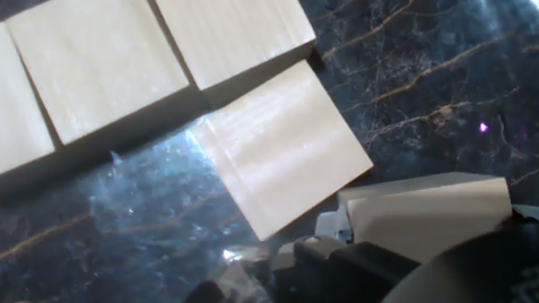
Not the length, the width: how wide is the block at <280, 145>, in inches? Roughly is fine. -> The true width of the block at <280, 145> is 2 in.
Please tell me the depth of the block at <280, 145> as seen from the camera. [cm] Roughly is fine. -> The block at <280, 145> lies at roughly 23 cm from the camera.
